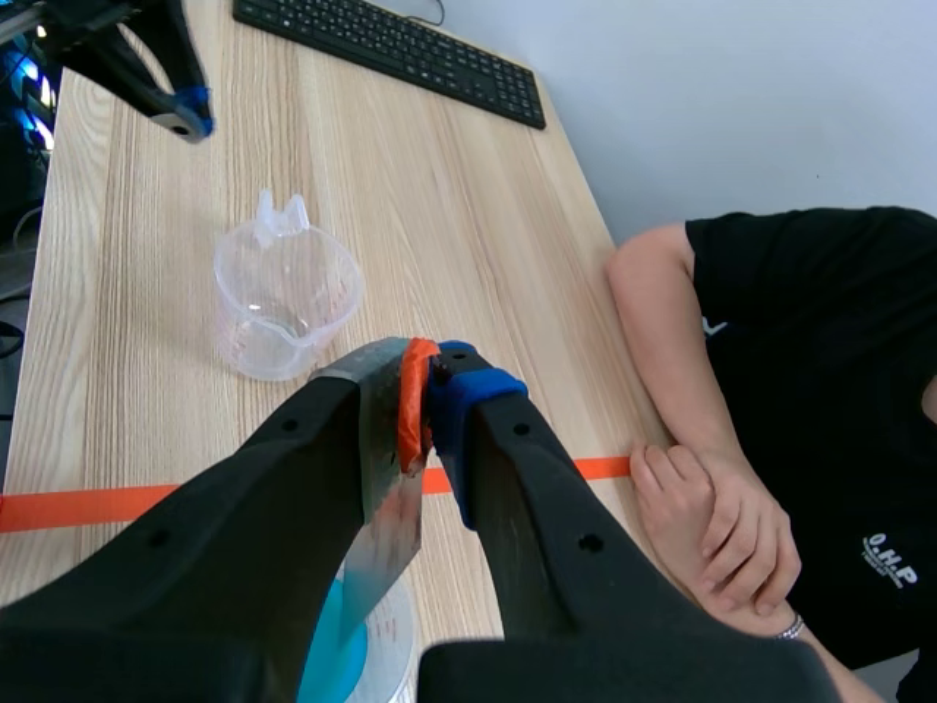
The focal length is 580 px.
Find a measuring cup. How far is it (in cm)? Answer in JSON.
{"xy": [290, 284], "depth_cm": 43.9}
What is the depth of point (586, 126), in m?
0.897
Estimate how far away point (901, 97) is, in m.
0.690
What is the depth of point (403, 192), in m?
0.596
